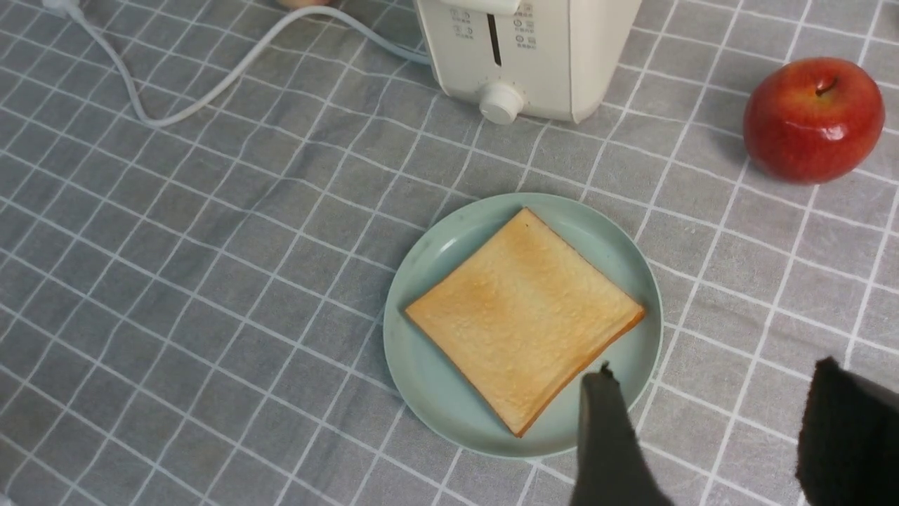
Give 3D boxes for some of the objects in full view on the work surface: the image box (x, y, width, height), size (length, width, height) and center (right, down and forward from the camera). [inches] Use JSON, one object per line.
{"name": "red apple", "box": [743, 57, 142, 127], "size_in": [2.7, 2.7, 2.7], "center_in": [9.1, -2.9, 16.3]}

